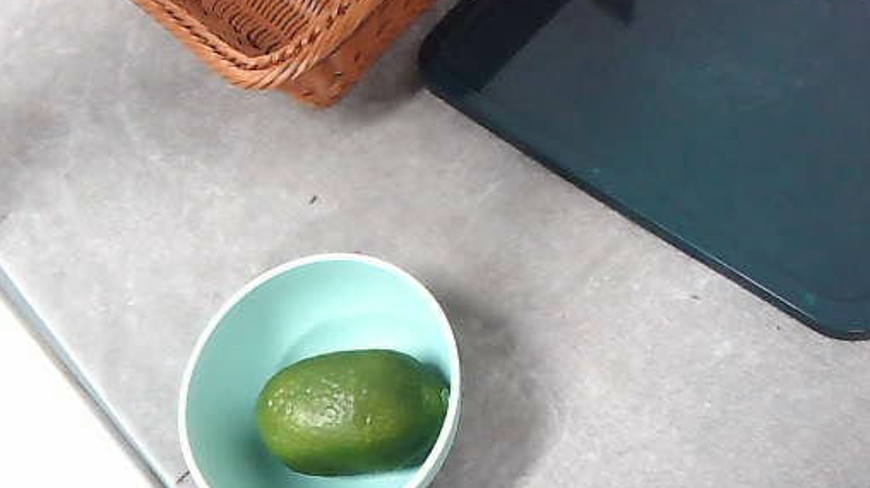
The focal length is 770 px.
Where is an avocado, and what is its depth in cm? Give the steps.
Pixel: (351, 411)
Edge pixels: (349, 352), (355, 475)
Apparent size = sqrt((355 - 349)**2 + (475 - 352)**2) = 123 px
Physical size ~ 5.1 cm
Distance from the camera = focal length * physical size / apparent size = 770 * 5.1 / 123 = 31.9 cm
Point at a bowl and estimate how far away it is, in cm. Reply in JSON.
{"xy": [232, 362], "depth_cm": 34.0}
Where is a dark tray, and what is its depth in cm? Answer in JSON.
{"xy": [726, 137], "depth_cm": 34.8}
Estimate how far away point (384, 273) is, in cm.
31.9
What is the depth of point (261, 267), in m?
0.405
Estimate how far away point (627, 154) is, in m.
0.361
